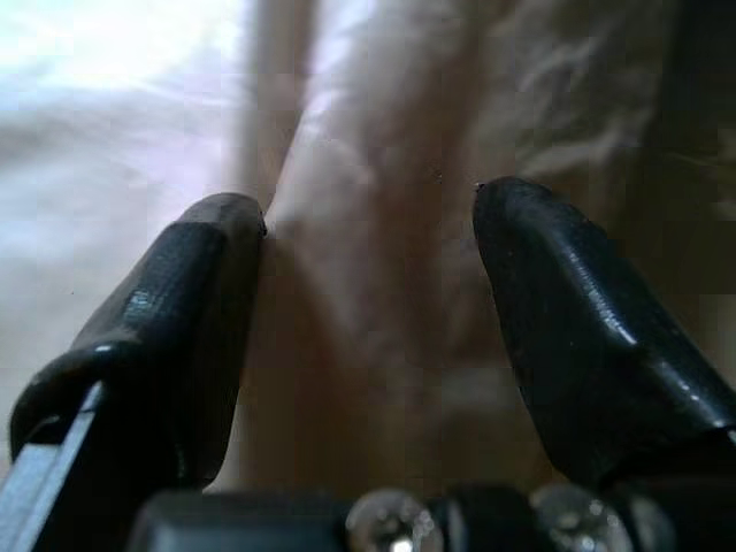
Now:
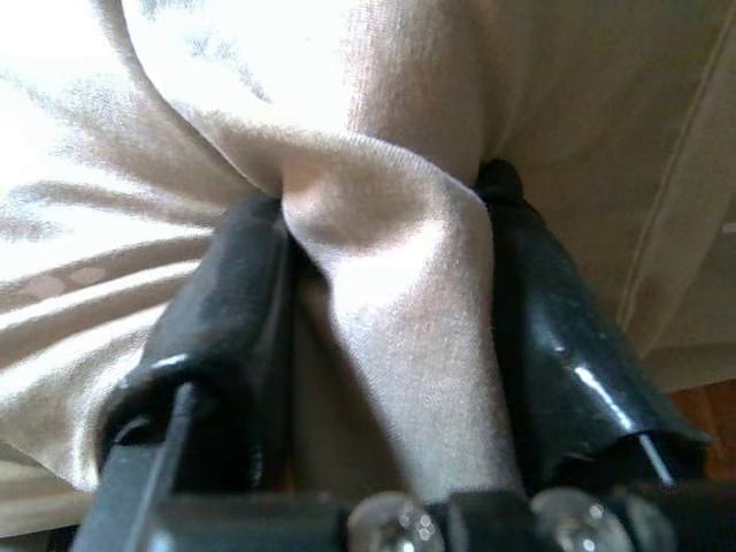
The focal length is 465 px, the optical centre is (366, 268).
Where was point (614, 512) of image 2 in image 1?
on the gripper
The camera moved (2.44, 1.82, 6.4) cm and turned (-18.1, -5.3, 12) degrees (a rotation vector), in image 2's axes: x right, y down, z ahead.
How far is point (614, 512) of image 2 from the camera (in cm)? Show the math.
Match in image 1: it moves with the camera, so can't triangulate
Depth by eye ≈ 5.5 cm
